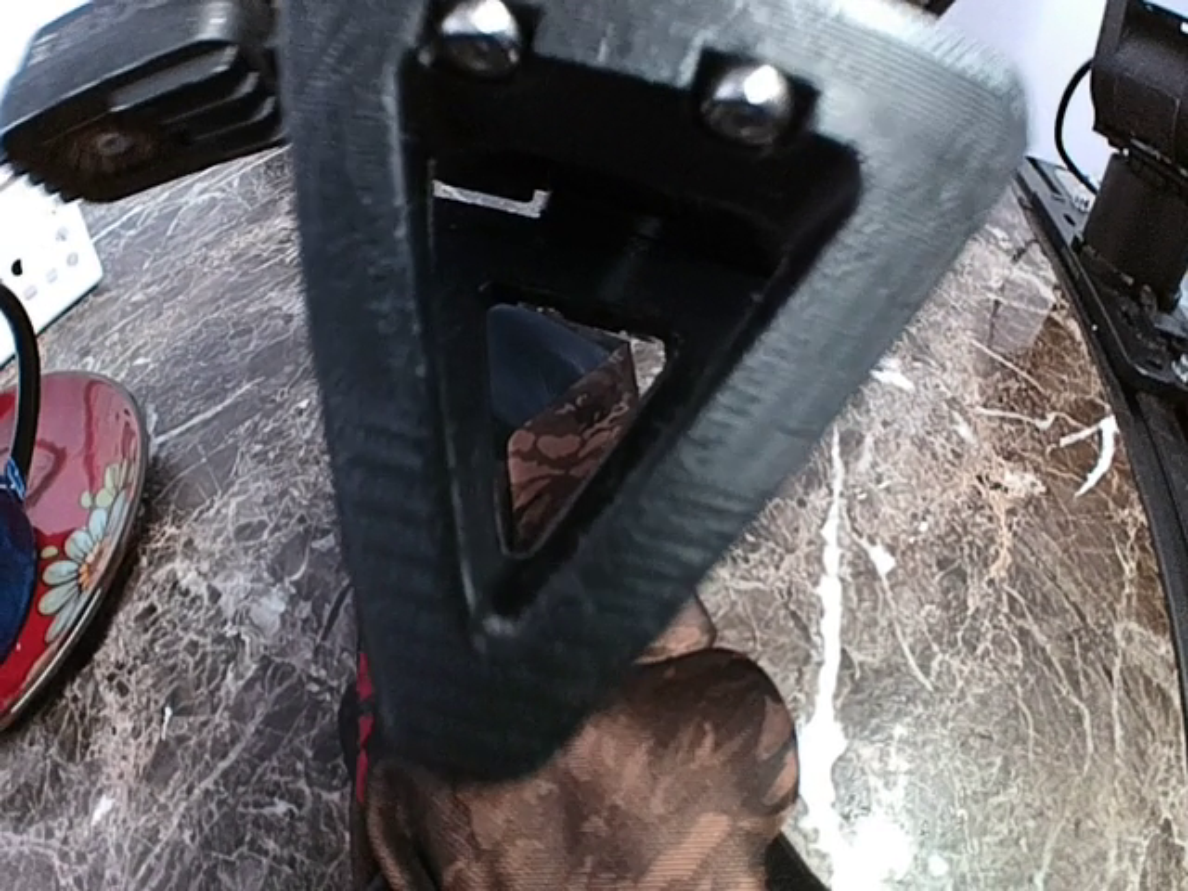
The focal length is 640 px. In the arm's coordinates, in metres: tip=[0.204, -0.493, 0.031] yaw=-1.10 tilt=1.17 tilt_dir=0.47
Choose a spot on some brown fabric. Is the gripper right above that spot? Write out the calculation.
Brown fabric: at (687, 747)
Going straight down, the gripper lands at: (593, 785)
Error right in the image ≈ 0.010 m
Error up in the image ≈ -0.005 m (as if seen from straight overhead; perspective puts the point's pixel above the landing spot)
Image right, in the arm's axes = (cos(yaw), sin(yaw)) = (cos(-1.10), sin(-1.10)) = (0.454, -0.891)
Image up, in the arm's axes = (-sin(yaw), cos(yaw)) = (0.891, 0.454)
Move = error right × image right + error up × image up = 0.010 × (0.454, -0.891) + (-0.005) × (0.891, 0.454) = (0.000, -0.011) m
Target = tip + move = (0.204, -0.493) + (0.000, -0.011) = (0.204, -0.504) m
Distance to move = √(0.000² + (-0.011)²) = 0.011 m
Lined up (within 0.02 m)? 0.011 < 0.02, so yes
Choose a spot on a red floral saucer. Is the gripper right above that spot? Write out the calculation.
Red floral saucer: at (88, 468)
Going straight down, the gripper lands at: (593, 785)
Error right in the image ≈ -0.164 m
Error up in the image ≈ 0.087 m
Image right, in the arm's axes = (cos(yaw), sin(yaw)) = (cos(-1.10), sin(-1.10)) = (0.454, -0.891)
Image up, in the arm's axes = (-sin(yaw), cos(yaw)) = (0.891, 0.454)
Move = error right × image right + error up × image up = -0.164 × (0.454, -0.891) + 0.087 × (0.891, 0.454) = (0.003, 0.186) m
Target = tip + move = (0.204, -0.493) + (0.003, 0.186) = (0.207, -0.307) m
Distance to move = √(0.003² + 0.186²) = 0.186 m
Lined up (within 0.02 m)? 0.186 ≥ 0.02, so no
